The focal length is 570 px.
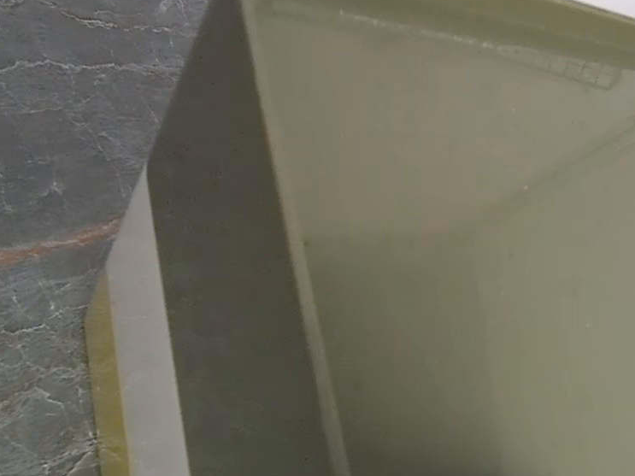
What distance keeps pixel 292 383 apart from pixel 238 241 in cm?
2.5

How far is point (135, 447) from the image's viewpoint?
0.247m

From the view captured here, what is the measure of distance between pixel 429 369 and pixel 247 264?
0.121ft

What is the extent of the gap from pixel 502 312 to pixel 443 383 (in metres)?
0.019

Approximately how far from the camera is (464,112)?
122 millimetres

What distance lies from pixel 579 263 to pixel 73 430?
21.9cm

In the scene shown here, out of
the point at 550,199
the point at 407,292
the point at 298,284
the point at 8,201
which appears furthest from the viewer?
the point at 8,201

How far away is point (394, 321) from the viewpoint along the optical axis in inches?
4.00

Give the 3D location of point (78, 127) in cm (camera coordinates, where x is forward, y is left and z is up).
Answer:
(29.9, 11.3, 4.9)

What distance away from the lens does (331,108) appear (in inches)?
4.30

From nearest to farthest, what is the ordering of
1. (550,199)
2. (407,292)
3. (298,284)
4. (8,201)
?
(298,284), (407,292), (550,199), (8,201)

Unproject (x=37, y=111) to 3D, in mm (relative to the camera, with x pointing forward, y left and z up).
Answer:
(294, 129, 55)

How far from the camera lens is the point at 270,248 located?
8.9 cm

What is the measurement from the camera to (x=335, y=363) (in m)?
0.097

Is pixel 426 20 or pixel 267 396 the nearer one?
pixel 267 396

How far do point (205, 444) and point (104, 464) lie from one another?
0.555 ft

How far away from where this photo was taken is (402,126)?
11.4cm

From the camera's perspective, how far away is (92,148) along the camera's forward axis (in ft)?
0.981

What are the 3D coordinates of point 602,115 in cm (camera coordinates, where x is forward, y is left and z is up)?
(14.3, -7.5, 3.0)

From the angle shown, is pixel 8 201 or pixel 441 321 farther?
pixel 8 201

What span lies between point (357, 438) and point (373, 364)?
12mm

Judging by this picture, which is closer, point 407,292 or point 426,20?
point 407,292

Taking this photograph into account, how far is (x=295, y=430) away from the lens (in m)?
0.083
